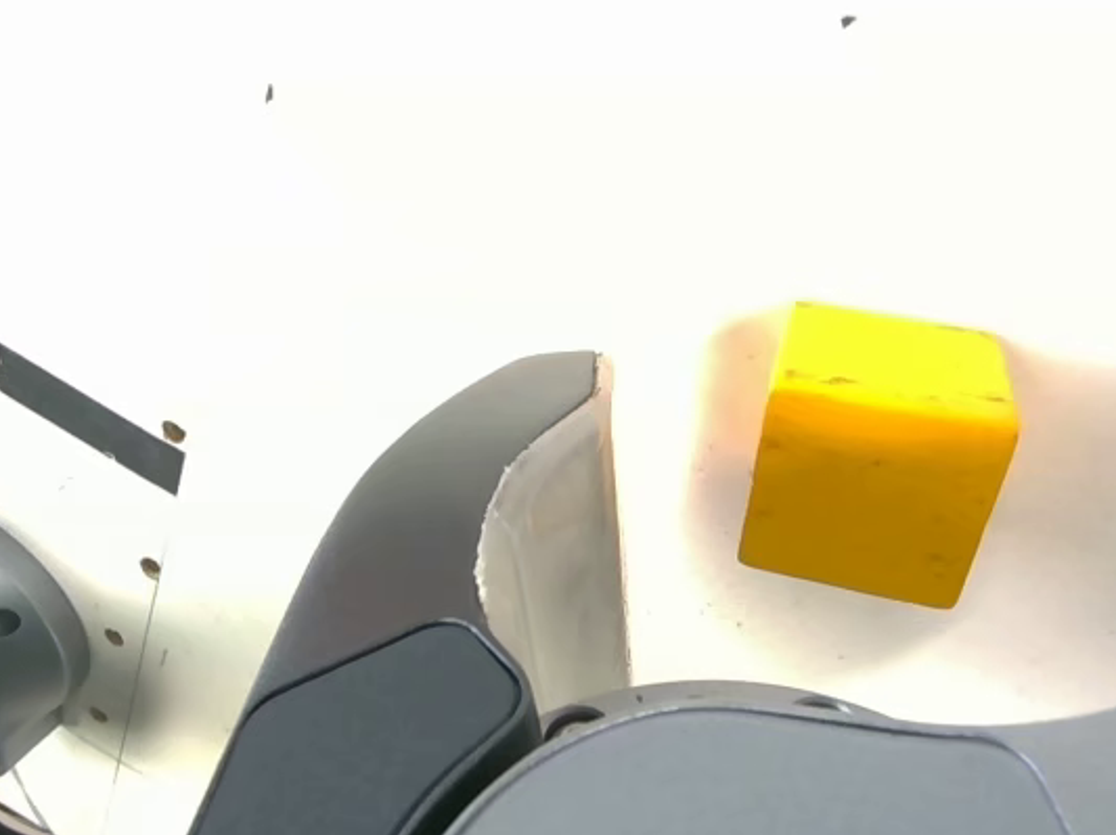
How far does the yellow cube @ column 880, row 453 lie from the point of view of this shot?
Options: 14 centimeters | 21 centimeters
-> 14 centimeters
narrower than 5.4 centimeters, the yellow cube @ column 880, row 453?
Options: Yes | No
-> Yes
